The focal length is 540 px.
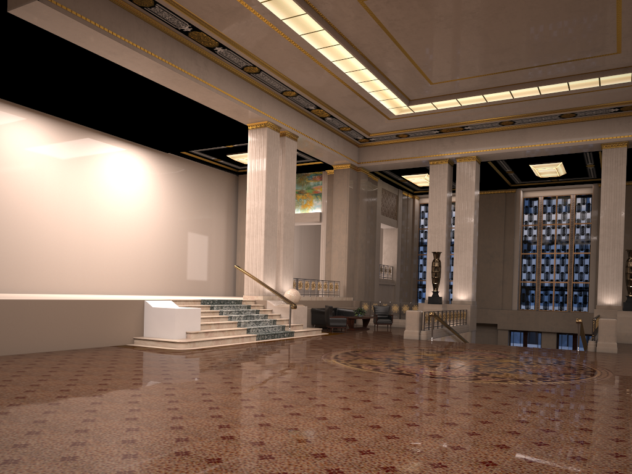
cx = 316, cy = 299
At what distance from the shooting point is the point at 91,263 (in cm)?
1773

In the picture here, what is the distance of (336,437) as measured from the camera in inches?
183

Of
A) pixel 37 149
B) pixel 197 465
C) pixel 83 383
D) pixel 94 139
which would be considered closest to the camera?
pixel 197 465

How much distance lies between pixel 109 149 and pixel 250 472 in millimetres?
17093

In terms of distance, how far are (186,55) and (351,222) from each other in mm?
10100

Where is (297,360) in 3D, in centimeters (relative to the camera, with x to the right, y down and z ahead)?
(-34, 110, 979)

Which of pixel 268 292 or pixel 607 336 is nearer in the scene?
pixel 607 336

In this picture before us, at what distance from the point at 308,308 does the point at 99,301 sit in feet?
28.6

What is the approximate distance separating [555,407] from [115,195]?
16.3 meters

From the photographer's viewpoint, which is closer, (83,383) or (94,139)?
(83,383)

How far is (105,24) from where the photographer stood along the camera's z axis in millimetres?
11083

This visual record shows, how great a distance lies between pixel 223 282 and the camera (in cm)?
2368

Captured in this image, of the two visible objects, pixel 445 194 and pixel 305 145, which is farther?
pixel 445 194

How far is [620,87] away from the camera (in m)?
15.5

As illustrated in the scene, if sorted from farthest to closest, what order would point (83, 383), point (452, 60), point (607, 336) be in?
point (452, 60) > point (607, 336) > point (83, 383)

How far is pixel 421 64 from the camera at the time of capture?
14.6 metres

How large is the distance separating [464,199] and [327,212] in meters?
5.68

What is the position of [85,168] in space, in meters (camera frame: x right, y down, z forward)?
(-7.39, -4.19, 17.43)

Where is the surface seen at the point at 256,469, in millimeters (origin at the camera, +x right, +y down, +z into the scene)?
(-411, 1172, 3751)

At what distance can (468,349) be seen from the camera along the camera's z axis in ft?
42.2

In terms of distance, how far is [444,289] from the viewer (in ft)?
66.7

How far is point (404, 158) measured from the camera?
20.9m

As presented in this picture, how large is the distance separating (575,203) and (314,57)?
1613 centimetres
